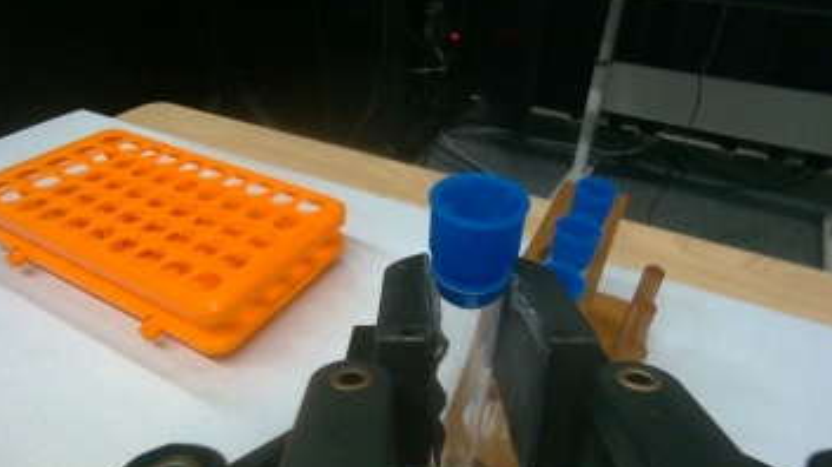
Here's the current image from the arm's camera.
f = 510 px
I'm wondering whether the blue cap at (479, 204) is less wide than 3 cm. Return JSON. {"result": true}
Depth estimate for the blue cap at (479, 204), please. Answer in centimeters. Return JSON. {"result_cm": 8.0}
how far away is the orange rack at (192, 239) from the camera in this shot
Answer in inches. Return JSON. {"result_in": 11.9}
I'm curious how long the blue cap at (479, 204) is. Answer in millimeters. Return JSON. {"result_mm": 21}
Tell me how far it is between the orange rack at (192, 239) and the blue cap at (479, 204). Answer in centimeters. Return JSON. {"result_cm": 26.4}
